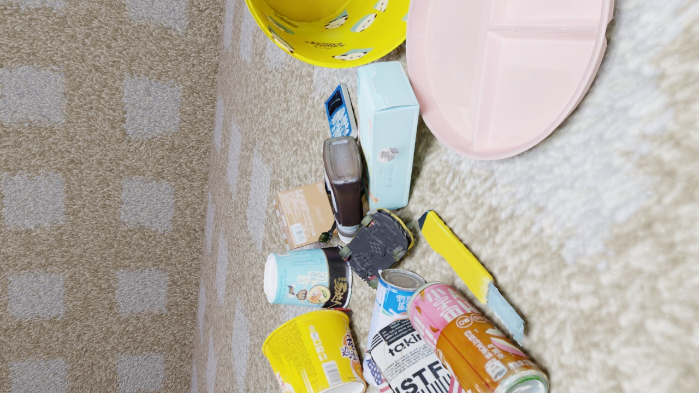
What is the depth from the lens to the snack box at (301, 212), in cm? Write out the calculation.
Edges: (295, 188), (311, 243)
Actual size parallel to the image plane ≈ 9.7 cm
Apparent size = √((311 - 295)² + (243 - 188)²) = 57 px
Focal length ≈ 500 px
Depth = focal length × actual size / apparent size = 500 × 9.7 / 57 = 85.1 cm
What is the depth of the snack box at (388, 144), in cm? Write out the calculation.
Edges: (389, 61), (389, 209)
Actual size parallel to the image plane ≈ 17.2 cm
Apparent size = 209 - 61 = 148 px
Depth = focal length × actual size / apparent size = 500 × 17.2 / 148 = 58.1 cm
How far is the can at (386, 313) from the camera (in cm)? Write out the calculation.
Edges: (408, 270), (367, 382)
Actual size parallel to the image plane ≈ 14.1 cm
Apparent size = √((408 - 367)² + (382 - 270)²) = 119 px
Depth = focal length × actual size / apparent size = 500 × 14.1 / 119 = 59.2 cm
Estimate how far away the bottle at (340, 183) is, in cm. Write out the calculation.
Edges: (341, 137), (348, 242)
Actual size parallel to the image plane ≈ 13.8 cm
Apparent size = √((348 - 341)² + (242 - 137)²) = 105 px
Depth = focal length × actual size / apparent size = 500 × 13.8 / 105 = 65.7 cm
